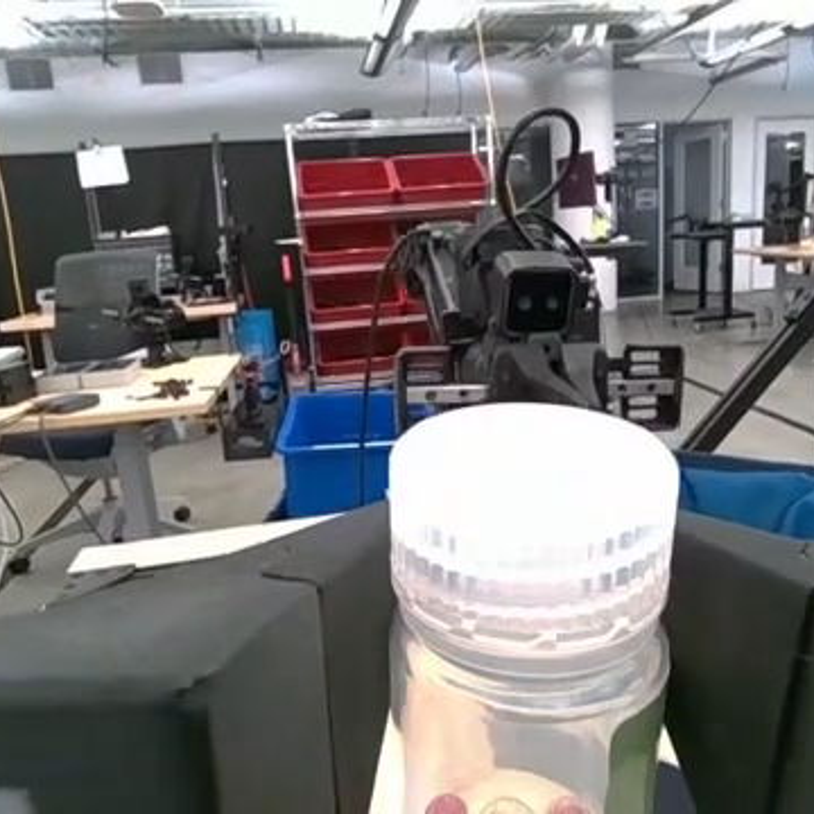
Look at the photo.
- For a 2 cm opening, is the white ribbed cap narrow enough?
- No
- What is the distance between the camera and the white ribbed cap? No need to be exact.
- 8 cm
